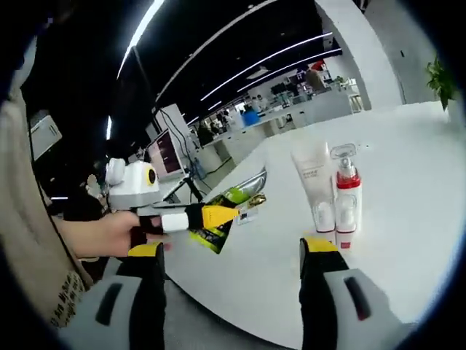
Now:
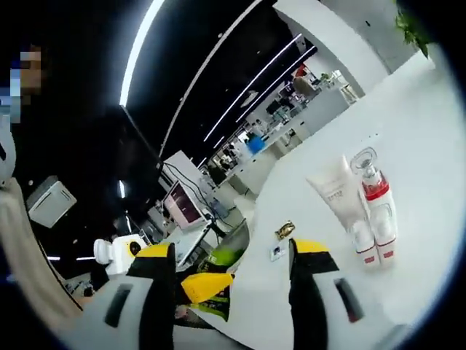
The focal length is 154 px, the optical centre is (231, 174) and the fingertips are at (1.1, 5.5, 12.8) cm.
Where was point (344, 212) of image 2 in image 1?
[314, 191]
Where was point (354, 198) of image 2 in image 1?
[326, 181]
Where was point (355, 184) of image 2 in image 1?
[330, 170]
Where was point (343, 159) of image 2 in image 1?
[325, 144]
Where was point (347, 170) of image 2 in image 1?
[327, 154]
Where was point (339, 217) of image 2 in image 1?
[308, 195]
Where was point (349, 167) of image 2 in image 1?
[329, 153]
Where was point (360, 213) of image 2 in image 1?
[328, 195]
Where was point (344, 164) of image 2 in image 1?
[325, 149]
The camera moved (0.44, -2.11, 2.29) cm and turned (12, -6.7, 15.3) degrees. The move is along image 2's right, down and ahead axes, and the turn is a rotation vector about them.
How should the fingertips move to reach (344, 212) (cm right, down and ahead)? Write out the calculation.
In image 1: (314, 191)
Lens distortion: too large to triangulate
Depth by eye ≈ 16.4 cm
Right of the camera ≈ 15.5 cm
Down from the camera ≈ 5.2 cm
Offset = (right, down, depth) - fingertips = (15.5, 5.2, 16.4) - (1.1, 5.5, 12.8) = (14.4, -0.3, 3.6) cm
If I closed now, would that point be between the fingertips? no
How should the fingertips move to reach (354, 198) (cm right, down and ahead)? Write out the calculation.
In image 1: (326, 181)
Lens distortion: too large to triangulate
Depth by eye ≈ 15.0 cm
Right of the camera ≈ 16.0 cm
Down from the camera ≈ 3.2 cm
Offset = (right, down, depth) - fingertips = (16.0, 3.2, 15.0) - (1.1, 5.5, 12.8) = (14.9, -2.3, 2.2) cm
If I closed now, would that point be between the fingertips? no
